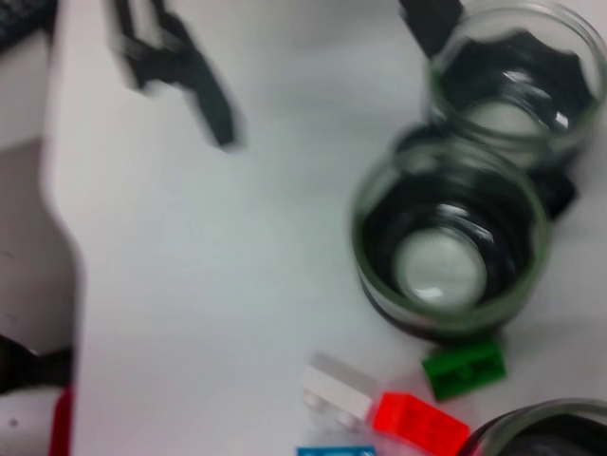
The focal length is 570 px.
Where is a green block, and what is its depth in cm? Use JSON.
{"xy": [456, 370], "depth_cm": 23.4}
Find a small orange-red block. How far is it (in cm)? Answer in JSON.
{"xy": [403, 417], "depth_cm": 22.0}
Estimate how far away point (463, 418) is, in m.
0.235
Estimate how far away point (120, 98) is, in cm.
32.9
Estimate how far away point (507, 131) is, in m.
0.284
